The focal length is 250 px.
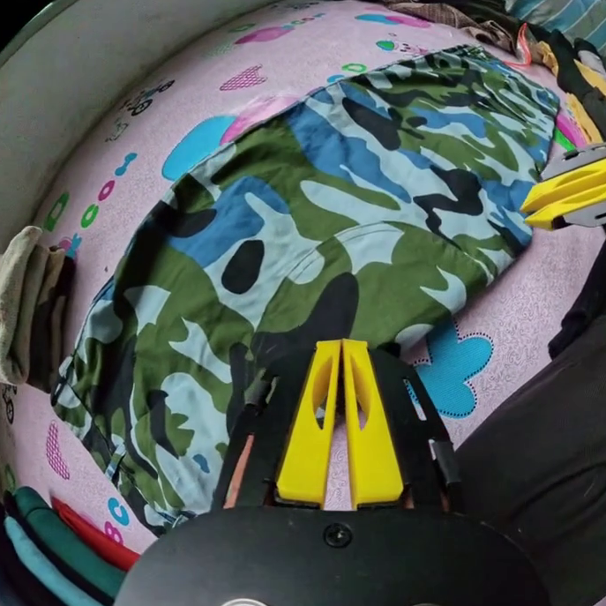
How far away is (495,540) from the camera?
0.028m

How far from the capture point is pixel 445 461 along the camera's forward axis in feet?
0.185

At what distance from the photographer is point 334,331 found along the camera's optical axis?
206mm

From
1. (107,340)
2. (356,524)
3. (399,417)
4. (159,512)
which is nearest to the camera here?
(356,524)

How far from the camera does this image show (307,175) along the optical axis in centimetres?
26.9

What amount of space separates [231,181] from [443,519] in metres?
0.328

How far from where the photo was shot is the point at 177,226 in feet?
0.899

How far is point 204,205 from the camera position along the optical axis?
274 millimetres

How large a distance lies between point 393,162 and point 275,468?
315 millimetres

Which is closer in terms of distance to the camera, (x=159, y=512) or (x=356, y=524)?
(x=356, y=524)

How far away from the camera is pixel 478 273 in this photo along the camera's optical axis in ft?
0.660

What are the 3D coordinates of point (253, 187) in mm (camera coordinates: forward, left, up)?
(268, 57, 131)

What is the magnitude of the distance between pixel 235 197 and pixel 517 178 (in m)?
0.350

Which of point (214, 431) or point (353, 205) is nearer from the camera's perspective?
point (214, 431)

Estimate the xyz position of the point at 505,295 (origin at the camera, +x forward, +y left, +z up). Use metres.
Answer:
(0.213, -0.216, 0.017)

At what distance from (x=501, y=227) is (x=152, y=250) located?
0.397 m

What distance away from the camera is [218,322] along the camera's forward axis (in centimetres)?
23.2

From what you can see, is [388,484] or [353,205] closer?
[388,484]

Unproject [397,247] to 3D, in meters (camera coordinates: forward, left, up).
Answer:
(0.220, -0.086, 0.054)

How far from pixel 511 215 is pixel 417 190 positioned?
11.9 cm

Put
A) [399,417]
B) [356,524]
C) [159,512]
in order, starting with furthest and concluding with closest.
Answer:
[159,512], [399,417], [356,524]

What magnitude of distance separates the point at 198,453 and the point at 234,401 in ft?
0.210

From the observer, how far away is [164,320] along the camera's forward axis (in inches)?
9.77
